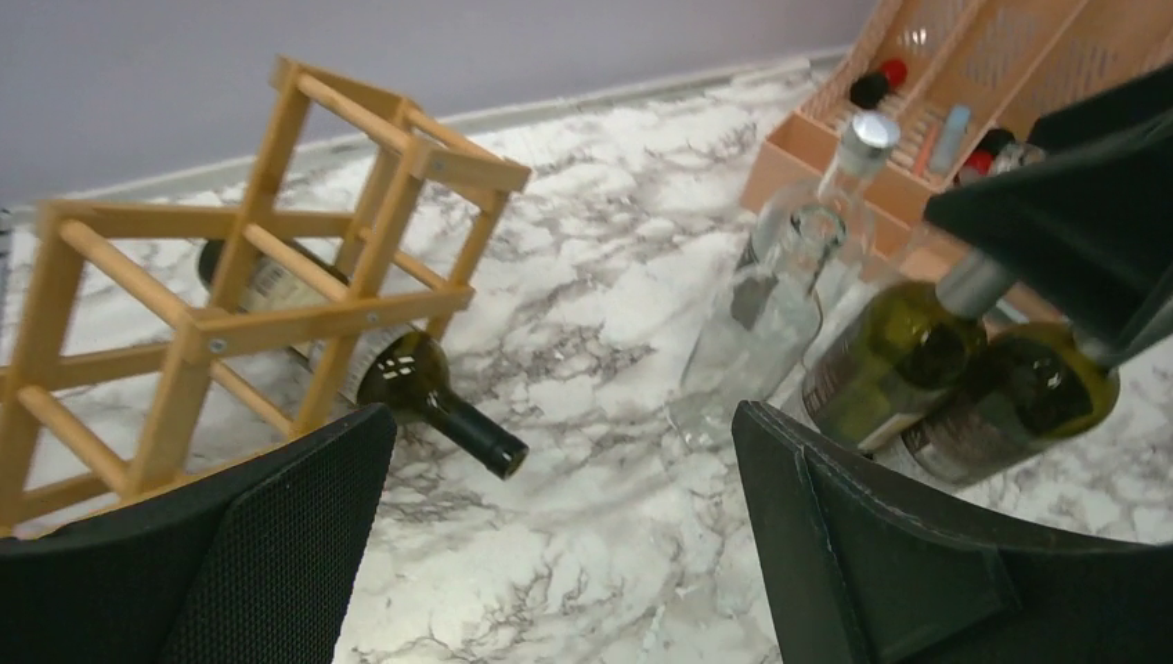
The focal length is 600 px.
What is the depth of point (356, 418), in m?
0.127
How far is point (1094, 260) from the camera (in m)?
0.186
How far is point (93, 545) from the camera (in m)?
0.062
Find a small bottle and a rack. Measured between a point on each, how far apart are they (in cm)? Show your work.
Small bottle: pixel (1036, 393), depth ≈ 34.1 cm
Rack: pixel (425, 152), depth ≈ 33.7 cm
Gap across the image ≈ 37.6 cm
Depth gap = 34.1 − 33.7 = 0.4 cm
Distance = √(gap across the image² + depth gap²) = √(37.6² + 0.4²) = 37.6 cm
